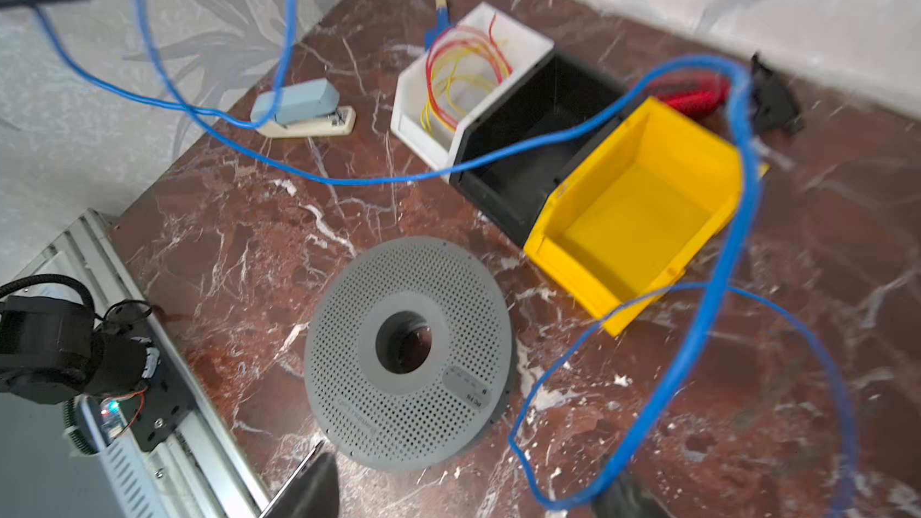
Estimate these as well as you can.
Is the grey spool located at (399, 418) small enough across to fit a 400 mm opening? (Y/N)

Y

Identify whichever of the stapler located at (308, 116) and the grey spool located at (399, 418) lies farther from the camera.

The stapler

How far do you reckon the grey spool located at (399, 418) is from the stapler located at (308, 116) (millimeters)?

~410 mm

